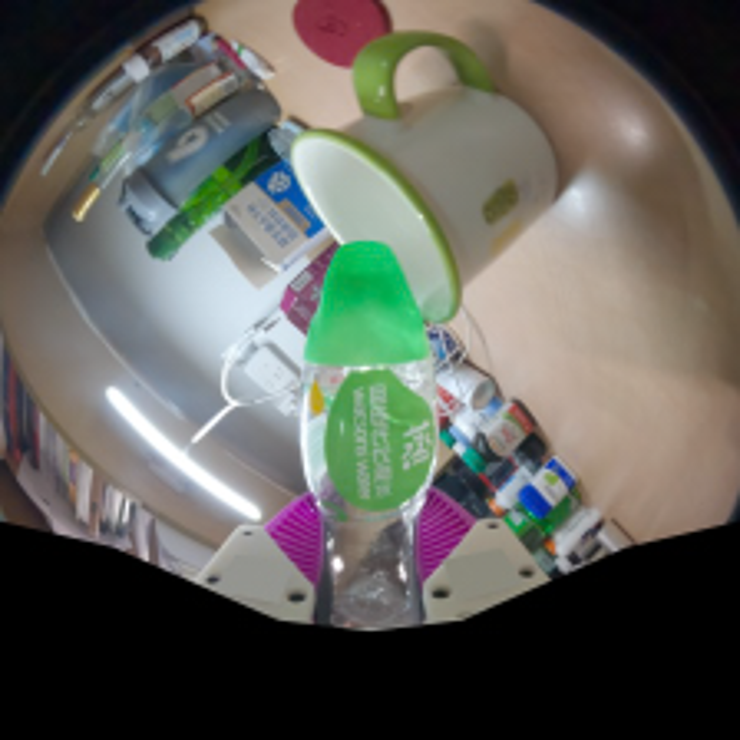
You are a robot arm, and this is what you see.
the point at column 186, row 246 or the point at column 332, row 180 nearer to camera It looks like the point at column 332, row 180 is nearer.
The point at column 166, row 543 is further than the point at column 517, row 256 by how much, in centimeters? 6.1 centimetres behind.
Report the depth value at the point at column 434, row 295. [centimeters] Looks like 11.7 centimetres.
Report the depth value at the point at column 219, row 252. [centimeters] That's 49.0 centimetres.
